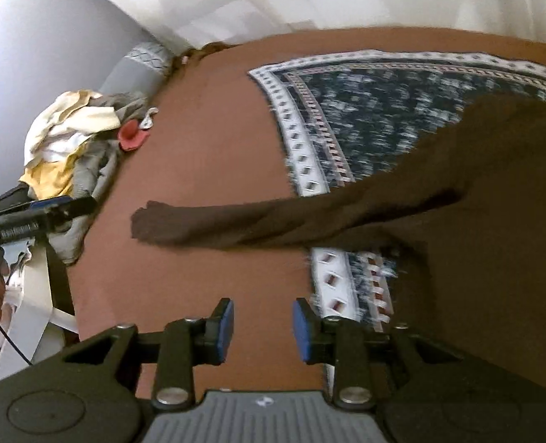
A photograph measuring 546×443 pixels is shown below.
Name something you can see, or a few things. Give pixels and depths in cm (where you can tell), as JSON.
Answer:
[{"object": "dark brown garment", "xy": [485, 260]}, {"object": "navy-and-white patterned cloth", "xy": [361, 107], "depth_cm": 31.4}, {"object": "rust-brown bed sheet", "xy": [207, 128], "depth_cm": 48.1}]

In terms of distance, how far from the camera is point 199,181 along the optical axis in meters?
0.406

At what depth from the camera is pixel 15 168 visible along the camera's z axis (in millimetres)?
645

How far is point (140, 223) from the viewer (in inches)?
16.70

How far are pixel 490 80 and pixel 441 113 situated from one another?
8.0cm

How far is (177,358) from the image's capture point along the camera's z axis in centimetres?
6.9

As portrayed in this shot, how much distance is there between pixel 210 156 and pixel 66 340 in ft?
1.360

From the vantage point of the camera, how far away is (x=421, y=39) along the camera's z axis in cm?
34.3

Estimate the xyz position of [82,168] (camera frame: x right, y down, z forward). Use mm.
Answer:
(-397, -118, 557)

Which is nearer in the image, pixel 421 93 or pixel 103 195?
pixel 421 93

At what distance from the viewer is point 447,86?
0.870 ft

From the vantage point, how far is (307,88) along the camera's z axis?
0.389 m

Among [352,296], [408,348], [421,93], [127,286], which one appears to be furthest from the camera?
[127,286]

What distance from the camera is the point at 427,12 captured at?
12.89 inches

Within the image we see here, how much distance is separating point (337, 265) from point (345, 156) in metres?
0.112

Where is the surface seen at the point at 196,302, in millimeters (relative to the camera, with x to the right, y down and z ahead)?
(-78, 84, 306)

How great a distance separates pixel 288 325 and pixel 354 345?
17.4 cm

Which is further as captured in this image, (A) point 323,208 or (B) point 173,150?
(B) point 173,150
